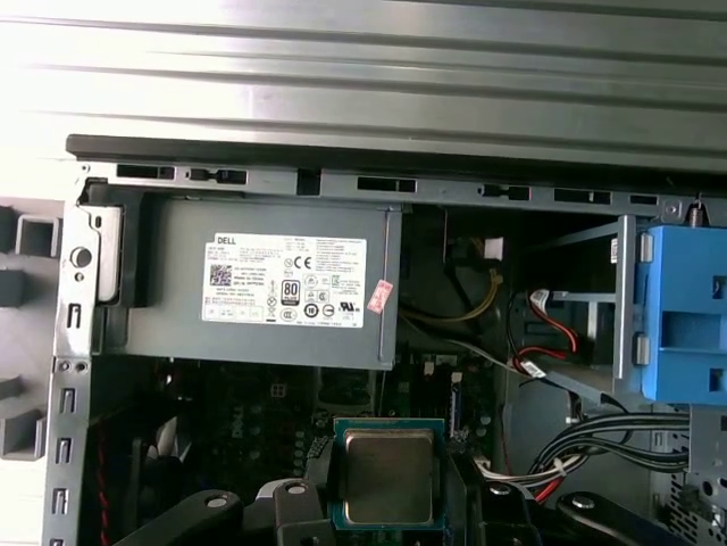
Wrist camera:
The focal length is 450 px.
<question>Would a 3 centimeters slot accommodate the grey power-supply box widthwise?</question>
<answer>no</answer>
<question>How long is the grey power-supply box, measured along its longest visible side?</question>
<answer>approximately 11.8 centimeters</answer>
